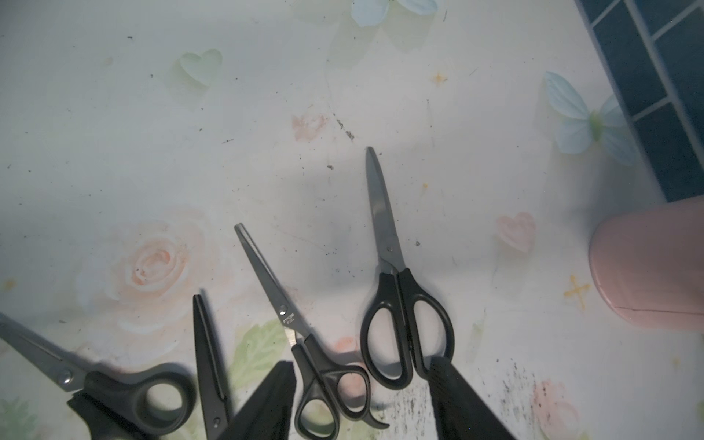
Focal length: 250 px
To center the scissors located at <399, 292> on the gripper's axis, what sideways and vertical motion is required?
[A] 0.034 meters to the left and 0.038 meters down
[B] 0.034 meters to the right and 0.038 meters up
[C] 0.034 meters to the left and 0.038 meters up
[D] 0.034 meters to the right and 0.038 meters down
D
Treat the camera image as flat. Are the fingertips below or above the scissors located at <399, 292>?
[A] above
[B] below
B
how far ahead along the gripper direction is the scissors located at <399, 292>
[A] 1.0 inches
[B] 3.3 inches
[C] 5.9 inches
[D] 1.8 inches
B
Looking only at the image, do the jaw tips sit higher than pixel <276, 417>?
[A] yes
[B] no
A
